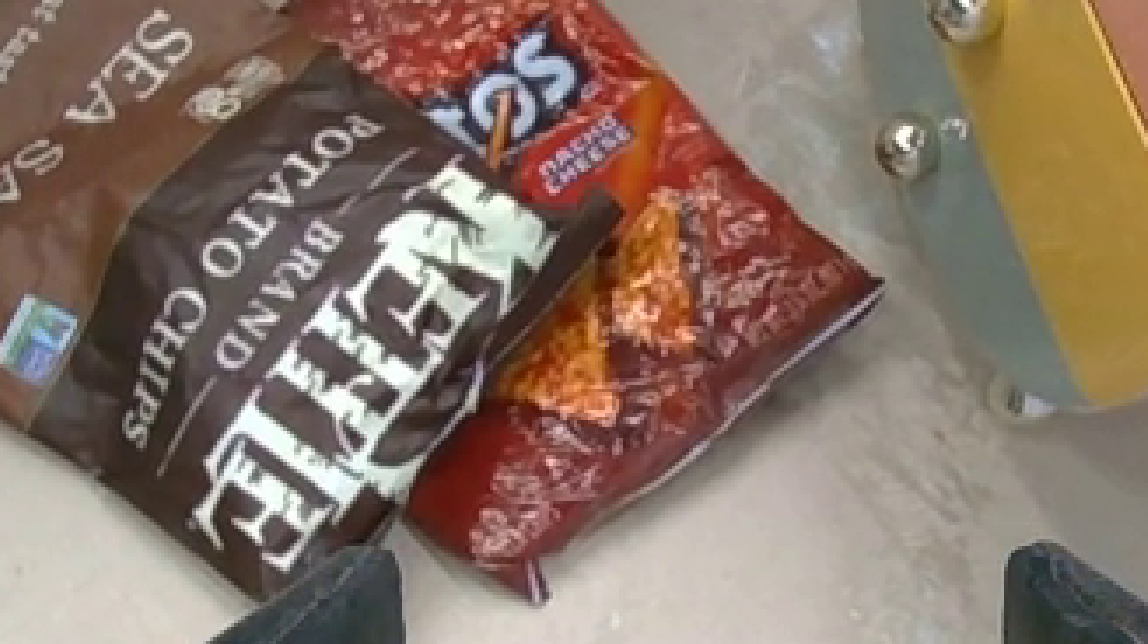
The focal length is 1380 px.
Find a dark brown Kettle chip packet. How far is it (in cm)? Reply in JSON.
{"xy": [117, 194], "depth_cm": 43.3}
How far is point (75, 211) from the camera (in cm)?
43.4
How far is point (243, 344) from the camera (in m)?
0.420
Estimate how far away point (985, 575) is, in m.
0.466
